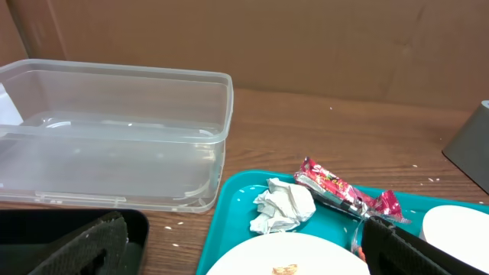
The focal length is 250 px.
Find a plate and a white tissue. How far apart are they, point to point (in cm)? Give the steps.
Plate: pixel (269, 251), depth ≈ 24.5 cm
White tissue: pixel (286, 202), depth ≈ 27.8 cm
Difference in the image plane ≈ 4.6 cm
Depth difference = 27.8 − 24.5 = 3.3 cm
Distance = √(difference in the image plane² + depth difference²) = √(4.6² + 3.3²) = 5.7 cm
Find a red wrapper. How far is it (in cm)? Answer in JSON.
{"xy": [384, 205], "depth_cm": 27.3}
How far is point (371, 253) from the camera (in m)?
0.090
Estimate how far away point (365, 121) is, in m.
0.530
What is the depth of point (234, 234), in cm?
27.2
